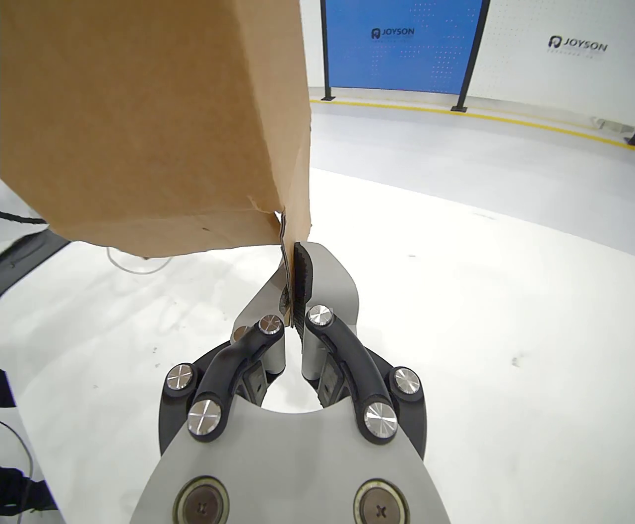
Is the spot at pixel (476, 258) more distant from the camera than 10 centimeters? Yes
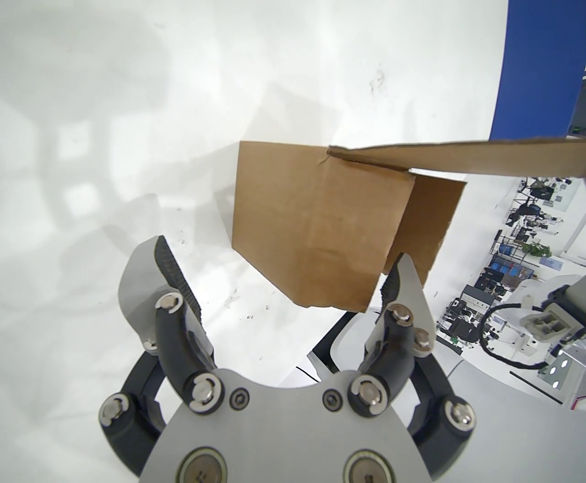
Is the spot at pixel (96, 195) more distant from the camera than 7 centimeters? Yes
